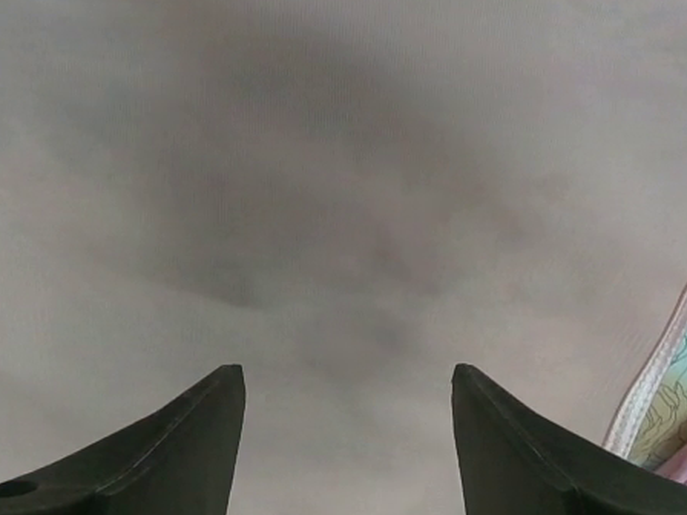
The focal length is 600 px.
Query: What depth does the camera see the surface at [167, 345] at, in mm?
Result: 180 mm or so.
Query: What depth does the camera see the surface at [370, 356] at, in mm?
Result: 181 mm or so.
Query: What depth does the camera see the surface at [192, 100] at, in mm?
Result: 141 mm or so.
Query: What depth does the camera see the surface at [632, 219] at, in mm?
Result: 156 mm or so.
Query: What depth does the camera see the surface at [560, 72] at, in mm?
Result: 137 mm or so.
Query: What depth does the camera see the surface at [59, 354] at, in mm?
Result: 182 mm or so.
